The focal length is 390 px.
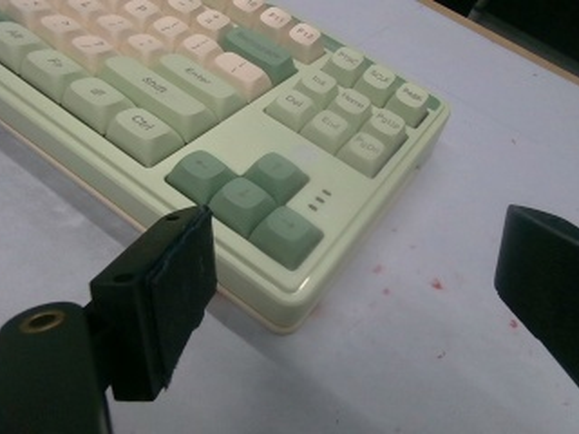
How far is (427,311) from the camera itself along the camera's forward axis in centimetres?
15.9

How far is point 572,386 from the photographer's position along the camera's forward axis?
0.151m

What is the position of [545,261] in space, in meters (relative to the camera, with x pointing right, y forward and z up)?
(0.055, 0.079, -0.009)

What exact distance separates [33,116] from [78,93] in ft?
0.061

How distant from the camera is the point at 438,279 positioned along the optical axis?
0.172m

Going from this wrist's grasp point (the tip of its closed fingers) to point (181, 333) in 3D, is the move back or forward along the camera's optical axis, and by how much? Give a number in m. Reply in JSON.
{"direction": "back", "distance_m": 0.031}

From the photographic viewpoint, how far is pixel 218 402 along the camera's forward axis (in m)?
0.123

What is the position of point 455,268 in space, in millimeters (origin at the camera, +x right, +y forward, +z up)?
(78, 178, -24)

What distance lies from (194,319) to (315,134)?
0.343 feet

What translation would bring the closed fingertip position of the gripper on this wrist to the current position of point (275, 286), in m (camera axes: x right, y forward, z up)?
(-0.023, 0.017, -0.016)

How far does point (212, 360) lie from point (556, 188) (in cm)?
23.4

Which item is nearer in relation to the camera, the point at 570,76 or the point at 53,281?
the point at 53,281

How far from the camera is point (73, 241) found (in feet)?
0.484

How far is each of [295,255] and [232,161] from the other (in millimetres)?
49

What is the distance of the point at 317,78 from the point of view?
0.185 m

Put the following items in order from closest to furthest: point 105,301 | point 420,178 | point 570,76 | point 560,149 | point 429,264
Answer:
point 105,301
point 429,264
point 420,178
point 560,149
point 570,76

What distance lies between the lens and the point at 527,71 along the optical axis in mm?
346

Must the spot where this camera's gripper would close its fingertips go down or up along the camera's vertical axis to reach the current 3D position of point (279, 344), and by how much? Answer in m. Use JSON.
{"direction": "down", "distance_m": 0.038}

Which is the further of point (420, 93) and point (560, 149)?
point (560, 149)

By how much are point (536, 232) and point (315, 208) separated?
0.080 metres

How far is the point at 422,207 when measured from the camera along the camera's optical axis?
7.85 inches

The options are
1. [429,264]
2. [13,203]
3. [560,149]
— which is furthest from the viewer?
[560,149]

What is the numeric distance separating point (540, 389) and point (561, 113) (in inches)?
10.24

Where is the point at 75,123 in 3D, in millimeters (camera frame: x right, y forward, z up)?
(-79, 153, 35)

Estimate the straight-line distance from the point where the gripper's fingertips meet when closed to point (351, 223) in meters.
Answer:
0.038

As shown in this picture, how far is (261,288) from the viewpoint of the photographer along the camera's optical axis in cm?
12.8

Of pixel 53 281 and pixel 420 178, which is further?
pixel 420 178
